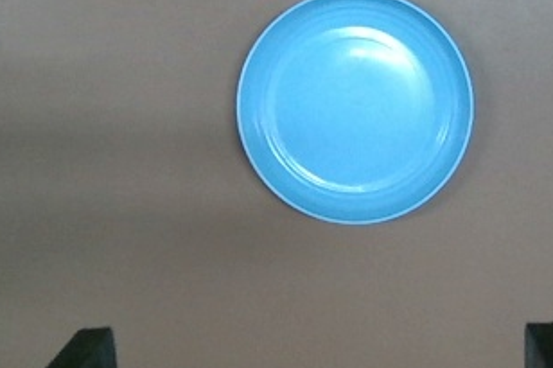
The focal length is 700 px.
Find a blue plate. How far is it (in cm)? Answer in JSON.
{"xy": [354, 88], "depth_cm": 59.6}
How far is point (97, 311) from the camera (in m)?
0.61
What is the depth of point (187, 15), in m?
0.60
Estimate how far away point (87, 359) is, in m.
0.13
